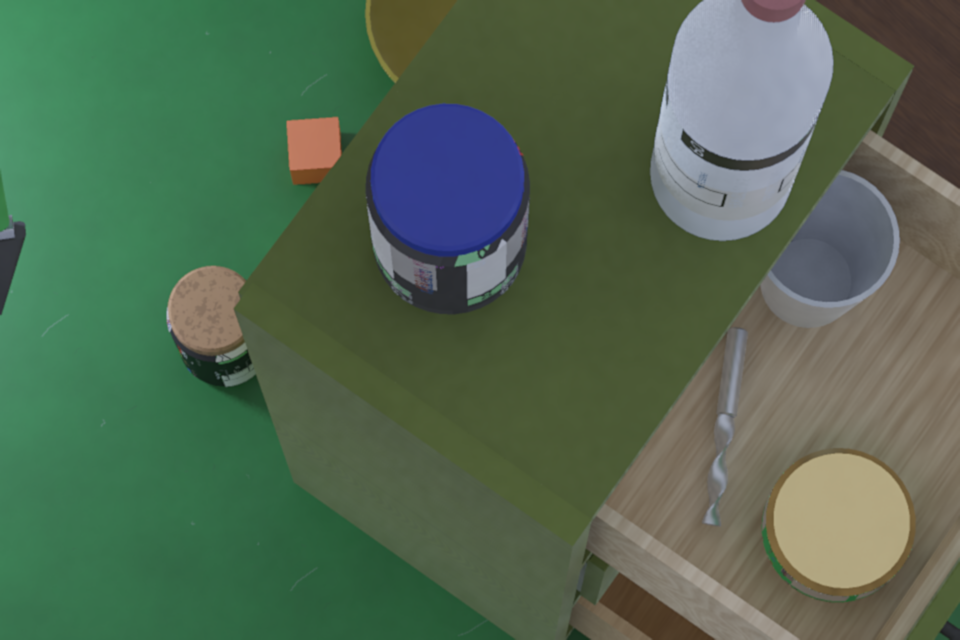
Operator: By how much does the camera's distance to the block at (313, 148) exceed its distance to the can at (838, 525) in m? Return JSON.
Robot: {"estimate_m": 0.42}
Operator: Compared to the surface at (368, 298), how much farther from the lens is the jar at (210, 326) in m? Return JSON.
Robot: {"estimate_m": 0.42}
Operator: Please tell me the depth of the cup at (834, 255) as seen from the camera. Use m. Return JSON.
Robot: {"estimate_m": 1.72}
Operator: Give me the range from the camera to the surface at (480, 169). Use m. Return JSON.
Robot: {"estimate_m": 1.43}
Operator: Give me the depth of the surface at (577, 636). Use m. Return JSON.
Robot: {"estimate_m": 2.02}
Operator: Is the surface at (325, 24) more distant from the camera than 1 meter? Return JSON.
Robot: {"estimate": true}
